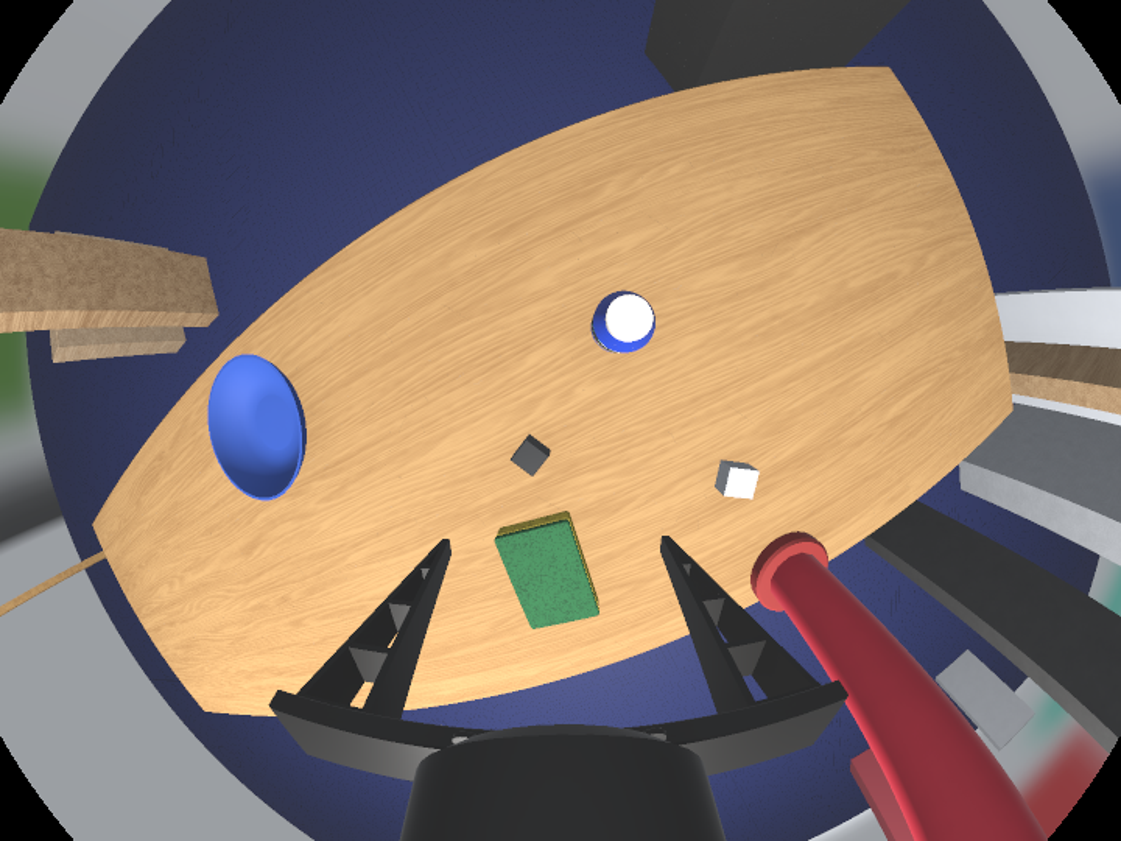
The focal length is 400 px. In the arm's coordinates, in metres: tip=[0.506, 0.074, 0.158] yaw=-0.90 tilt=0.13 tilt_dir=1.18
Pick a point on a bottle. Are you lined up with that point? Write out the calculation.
Bottle: at (623, 323)
Spot straight below the gripper: (568, 436)
Gap right in the picture ≈ 0.038 m
Gap up in the picture ≈ 0.091 m
Picture right, in the arm's axes = (cos(yaw), sin(yaw)) = (cos(-0.90), sin(-0.90)) = (0.622, -0.783)
Picture up, in the arm's axes = (-sin(yaw), cos(yaw)) = (0.783, 0.622)
Move = gap right * picture right + gap up * picture up = 0.038 * (0.622, -0.783) + 0.091 * (0.783, 0.622) = (0.095, 0.027) m
New position = tip + move = (0.506, 0.074) + (0.095, 0.027) = (0.601, 0.101) m
Length of the move = sqrt(0.095^2 + 0.027^2) = 0.099 m
Lined up (within 0.02 m)? 0.099 >= 0.02, so no
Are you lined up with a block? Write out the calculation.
Block: at (531, 455)
Spot straight below the gripper: (568, 436)
Gap right in the picture ≈ -0.031 m
Gap up in the picture ≈ -0.011 m
Picture right, in the arm's axes = (cos(yaw), sin(yaw)) = (cos(-0.90), sin(-0.90)) = (0.622, -0.783)
Picture up, in the arm's axes = (-sin(yaw), cos(yaw)) = (0.783, 0.622)
Move = gap right * picture right + gap up * picture up = -0.031 * (0.622, -0.783) + (-0.011) * (0.783, 0.622) = (-0.028, 0.017) m
New position = tip + move = (0.506, 0.074) + (-0.028, 0.017) = (0.478, 0.091) m
Length of the move = sqrt((-0.028)^2 + 0.017^2) = 0.033 m
Lined up (within 0.02 m)? 0.033 >= 0.02, so no
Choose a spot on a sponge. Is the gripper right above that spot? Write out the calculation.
Sponge: at (548, 570)
Spot straight below the gripper: (568, 436)
Gap right in the picture ≈ -0.019 m
Gap up in the picture ≈ -0.119 m
Picture right, in the arm's axes = (cos(yaw), sin(yaw)) = (cos(-0.90), sin(-0.90)) = (0.622, -0.783)
Picture up, in the arm's axes = (-sin(yaw), cos(yaw)) = (0.783, 0.622)
Move = gap right * picture right + gap up * picture up = -0.019 * (0.622, -0.783) + (-0.119) * (0.783, 0.622) = (-0.105, -0.059) m
New position = tip + move = (0.506, 0.074) + (-0.105, -0.059) = (0.401, 0.015) m
Length of the move = sqrt((-0.105)^2 + (-0.059)^2) = 0.120 m
Lined up (within 0.02 m)? 0.120 >= 0.02, so no
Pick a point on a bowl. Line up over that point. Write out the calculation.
Bowl: at (257, 427)
Spot straight below the gripper: (568, 436)
Gap right in the picture ≈ -0.349 m
Gap up in the picture ≈ 0.010 m
Picture right, in the arm's axes = (cos(yaw), sin(yaw)) = (cos(-0.90), sin(-0.90)) = (0.622, -0.783)
Picture up, in the arm's axes = (-sin(yaw), cos(yaw)) = (0.783, 0.622)
Move = gap right * picture right + gap up * picture up = -0.349 * (0.622, -0.783) + 0.010 * (0.783, 0.622) = (-0.209, 0.279) m
New position = tip + move = (0.506, 0.074) + (-0.209, 0.279) = (0.297, 0.353) m
Length of the move = sqrt((-0.209)^2 + 0.279^2) = 0.349 m
Lined up before the move (within 0.02 m)? 0.349 >= 0.02, so no
